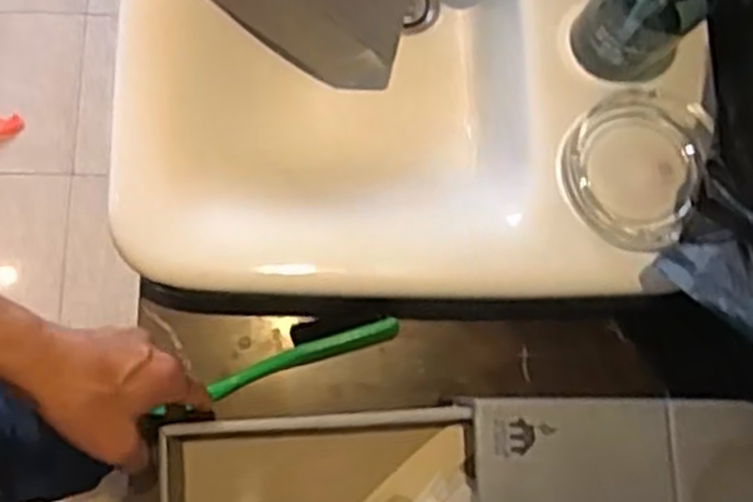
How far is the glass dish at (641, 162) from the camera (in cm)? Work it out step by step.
Endpoints: (632, 91), (632, 252)
Actual span ≈ 11.2 cm
Apparent span = 252 − 91 = 161 px
Focal length ≈ 840 px
Depth = focal length × actual span ÷ apparent span = 840 × 11.2 ÷ 161 = 58.4 cm
